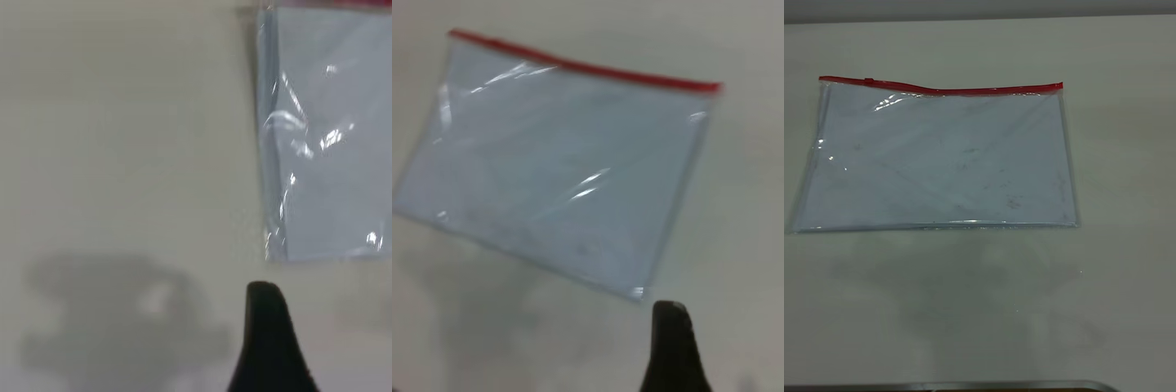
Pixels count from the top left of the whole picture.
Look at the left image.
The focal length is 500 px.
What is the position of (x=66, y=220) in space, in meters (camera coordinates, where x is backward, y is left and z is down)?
(-0.409, 0.106, 0.020)

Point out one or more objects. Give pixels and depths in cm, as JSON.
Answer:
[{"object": "bag", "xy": [357, 139], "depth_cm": 45.0}]

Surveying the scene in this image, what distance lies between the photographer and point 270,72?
1.470 ft

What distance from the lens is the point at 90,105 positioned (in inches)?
16.90

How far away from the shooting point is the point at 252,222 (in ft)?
1.408

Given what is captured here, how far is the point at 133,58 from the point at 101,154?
9.1 cm

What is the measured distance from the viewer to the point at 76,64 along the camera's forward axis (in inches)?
17.10

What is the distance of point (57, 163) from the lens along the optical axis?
0.417 metres

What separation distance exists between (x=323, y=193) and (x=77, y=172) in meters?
0.212

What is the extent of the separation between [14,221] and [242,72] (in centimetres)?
23.5

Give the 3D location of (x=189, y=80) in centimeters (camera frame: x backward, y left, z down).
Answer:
(-44.5, 0.6, -10.3)

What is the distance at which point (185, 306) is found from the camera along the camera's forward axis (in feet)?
1.343

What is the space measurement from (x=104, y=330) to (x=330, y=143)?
0.821ft

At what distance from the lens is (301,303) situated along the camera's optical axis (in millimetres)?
422

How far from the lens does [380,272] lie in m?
0.435
